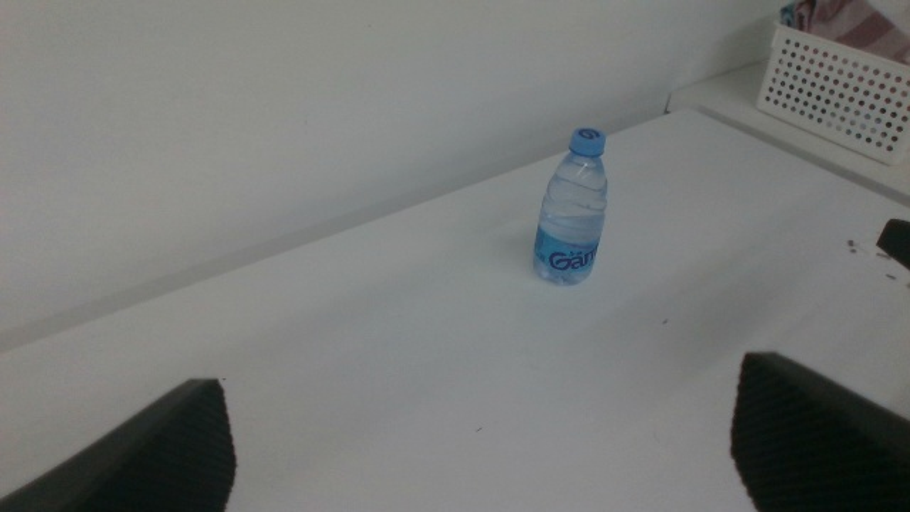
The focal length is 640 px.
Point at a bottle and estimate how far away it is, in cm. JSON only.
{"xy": [570, 226], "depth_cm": 61.9}
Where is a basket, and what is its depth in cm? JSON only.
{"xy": [835, 90], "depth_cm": 91.3}
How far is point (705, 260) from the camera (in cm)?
68.7
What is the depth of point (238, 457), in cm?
48.4
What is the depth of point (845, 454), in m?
0.086
